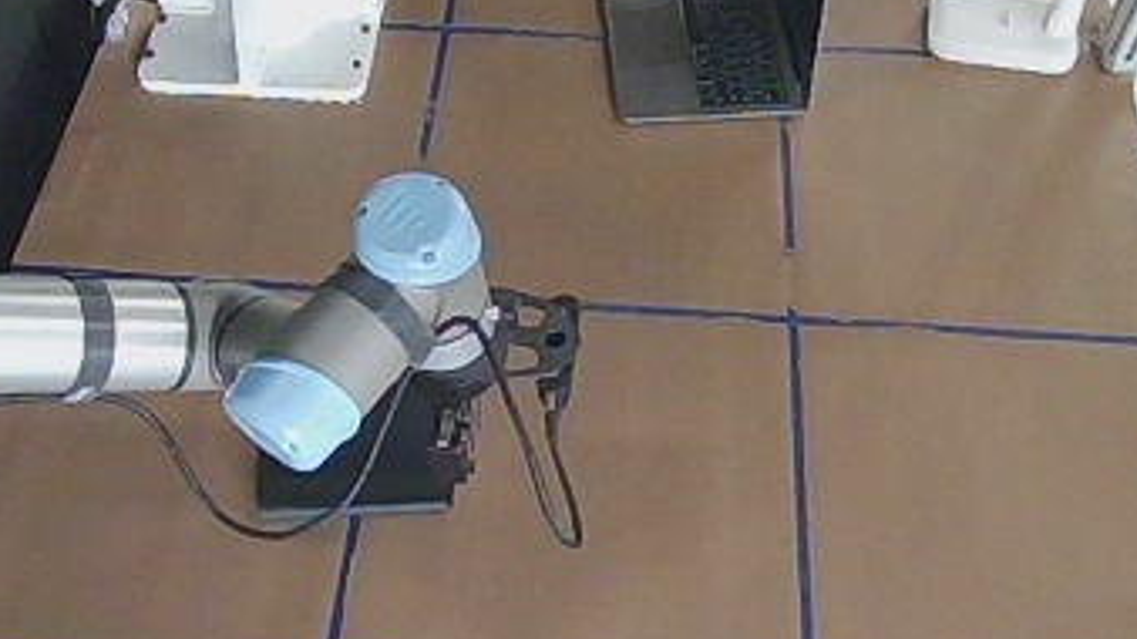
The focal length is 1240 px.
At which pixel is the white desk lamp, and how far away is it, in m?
(970, 25), 1.452 m
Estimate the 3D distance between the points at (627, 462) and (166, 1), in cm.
80.7
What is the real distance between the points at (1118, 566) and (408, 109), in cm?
86.5
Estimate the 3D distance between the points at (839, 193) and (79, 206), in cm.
81.1
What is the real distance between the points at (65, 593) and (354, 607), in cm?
25.1
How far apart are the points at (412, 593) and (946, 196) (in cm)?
71.0
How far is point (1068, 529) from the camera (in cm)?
110.6
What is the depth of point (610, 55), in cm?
145.2
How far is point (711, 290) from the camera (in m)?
1.26
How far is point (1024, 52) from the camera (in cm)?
143.4
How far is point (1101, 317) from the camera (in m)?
1.24
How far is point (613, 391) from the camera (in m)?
1.19
